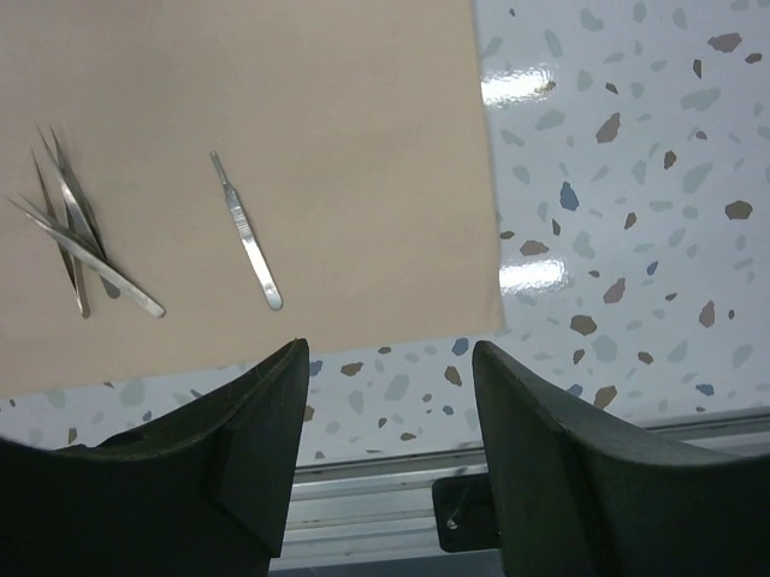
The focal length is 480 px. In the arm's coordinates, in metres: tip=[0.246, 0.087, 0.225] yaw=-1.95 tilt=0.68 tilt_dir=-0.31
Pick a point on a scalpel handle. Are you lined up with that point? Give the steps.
Scalpel handle: pixel (247, 235)
Where the gripper would land, going straight down: (410, 262)
Gap right in the image: about -0.123 m
Gap up in the image: about 0.021 m
Image right, in the arm's axes = (cos(yaw), sin(yaw)) = (cos(-1.95), sin(-1.95)) = (-0.370, -0.929)
Image up, in the arm's axes = (-sin(yaw), cos(yaw)) = (0.929, -0.370)
Move = gap right * image right + gap up * image up = -0.123 * (-0.370, -0.929) + 0.021 * (0.929, -0.370) = (0.065, 0.106) m
New position = tip + move = (0.246, 0.087) + (0.065, 0.106) = (0.311, 0.193) m
Distance to move = sqrt(0.065^2 + 0.106^2) = 0.124 m
Lined up (within 0.02 m)? 0.124 >= 0.02, so no
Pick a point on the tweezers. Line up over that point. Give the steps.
Tweezers: pixel (76, 241)
Where the gripper would land, going straight down: (410, 262)
Gap right in the image: about -0.251 m
Gap up in the image: about 0.017 m
Image right, in the arm's axes = (cos(yaw), sin(yaw)) = (cos(-1.95), sin(-1.95)) = (-0.370, -0.929)
Image up, in the arm's axes = (-sin(yaw), cos(yaw)) = (0.929, -0.370)
Move = gap right * image right + gap up * image up = -0.251 * (-0.370, -0.929) + 0.017 * (0.929, -0.370) = (0.109, 0.227) m
New position = tip + move = (0.246, 0.087) + (0.109, 0.227) = (0.355, 0.314) m
Distance to move = sqrt(0.109^2 + 0.227^2) = 0.252 m
Lined up before the move (within 0.02 m)? 0.252 >= 0.02, so no
